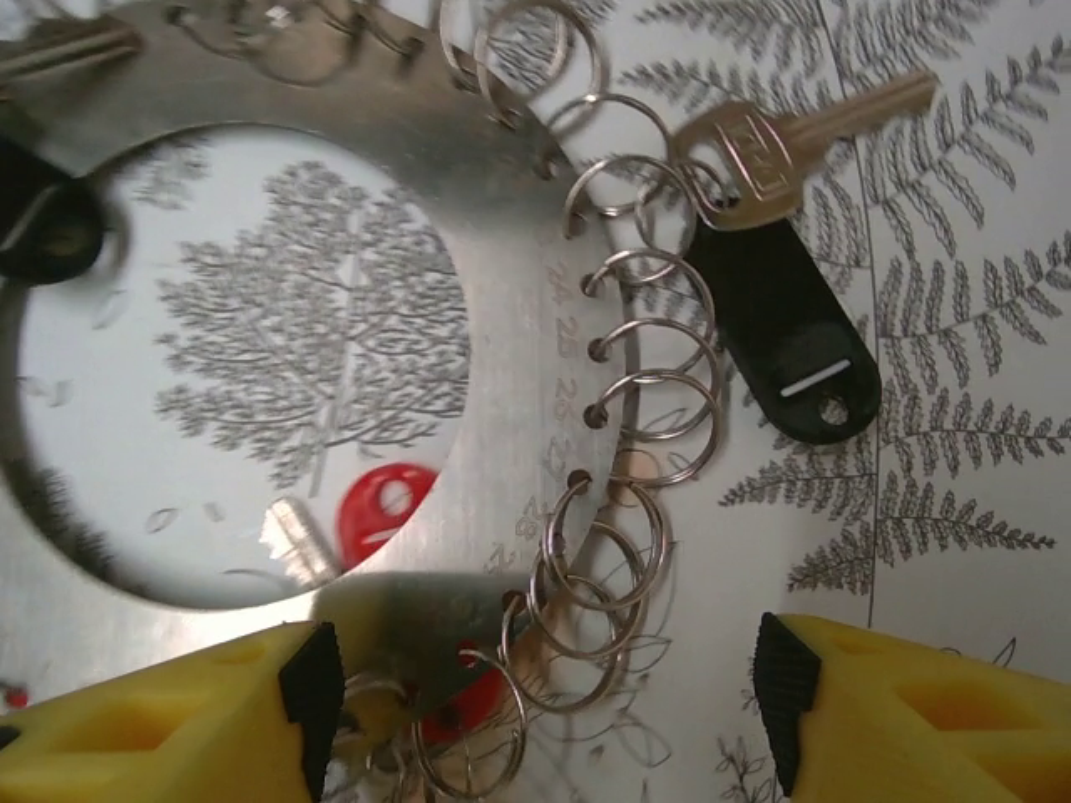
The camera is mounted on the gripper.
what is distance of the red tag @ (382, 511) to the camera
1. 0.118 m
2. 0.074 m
1
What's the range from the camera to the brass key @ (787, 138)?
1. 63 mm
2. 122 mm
2
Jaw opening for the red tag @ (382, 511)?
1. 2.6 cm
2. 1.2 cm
2
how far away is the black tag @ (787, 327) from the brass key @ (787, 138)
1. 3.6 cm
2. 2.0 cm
1
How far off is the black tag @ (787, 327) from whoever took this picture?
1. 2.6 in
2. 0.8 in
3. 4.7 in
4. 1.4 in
3
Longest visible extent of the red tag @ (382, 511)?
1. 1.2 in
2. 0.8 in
2
